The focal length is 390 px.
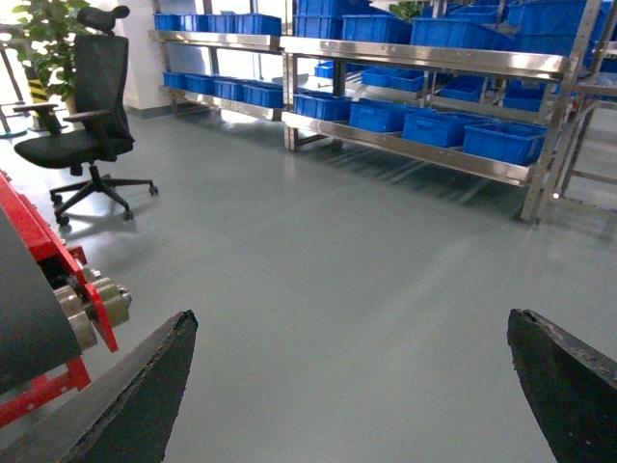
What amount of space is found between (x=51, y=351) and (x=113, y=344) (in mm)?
68

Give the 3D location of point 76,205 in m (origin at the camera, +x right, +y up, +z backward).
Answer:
(-1.456, 0.209, -2.367)

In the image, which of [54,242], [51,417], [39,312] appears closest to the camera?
[51,417]

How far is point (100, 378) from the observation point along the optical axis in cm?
7.3

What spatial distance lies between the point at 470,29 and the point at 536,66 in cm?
46.0

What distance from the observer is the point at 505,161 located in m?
2.141

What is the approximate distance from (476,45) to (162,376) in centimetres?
265.7

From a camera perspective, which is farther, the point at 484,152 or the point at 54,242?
the point at 484,152

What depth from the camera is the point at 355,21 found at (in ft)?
8.133

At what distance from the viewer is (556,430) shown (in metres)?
0.084

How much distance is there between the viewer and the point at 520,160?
210.1 cm

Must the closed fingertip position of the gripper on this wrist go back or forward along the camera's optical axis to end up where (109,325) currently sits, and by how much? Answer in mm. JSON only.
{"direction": "forward", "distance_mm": 371}

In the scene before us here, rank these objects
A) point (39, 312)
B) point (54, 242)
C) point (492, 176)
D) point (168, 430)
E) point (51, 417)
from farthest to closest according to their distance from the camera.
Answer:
point (492, 176)
point (54, 242)
point (39, 312)
point (168, 430)
point (51, 417)

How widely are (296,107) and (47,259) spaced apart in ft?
8.929

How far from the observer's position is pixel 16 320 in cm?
42.5

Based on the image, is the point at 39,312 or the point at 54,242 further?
the point at 54,242

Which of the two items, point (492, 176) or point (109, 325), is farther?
point (492, 176)

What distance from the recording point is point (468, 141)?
7.351 feet

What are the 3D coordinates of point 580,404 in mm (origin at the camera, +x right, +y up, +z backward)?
(53, -33, -77)

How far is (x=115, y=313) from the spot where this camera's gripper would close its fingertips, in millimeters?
462

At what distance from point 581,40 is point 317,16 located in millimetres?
1603

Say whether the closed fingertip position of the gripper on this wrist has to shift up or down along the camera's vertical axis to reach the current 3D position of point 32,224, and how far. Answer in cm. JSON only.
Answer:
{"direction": "up", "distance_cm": 4.7}

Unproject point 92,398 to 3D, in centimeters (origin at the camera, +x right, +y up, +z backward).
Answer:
(-4.0, -2.8, -6.9)

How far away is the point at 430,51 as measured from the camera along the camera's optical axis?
7.116 feet

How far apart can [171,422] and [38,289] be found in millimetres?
478

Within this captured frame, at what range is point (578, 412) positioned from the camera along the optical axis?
77 millimetres

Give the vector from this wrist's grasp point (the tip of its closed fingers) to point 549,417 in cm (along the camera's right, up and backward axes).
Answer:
(4.3, -1.6, 1.6)
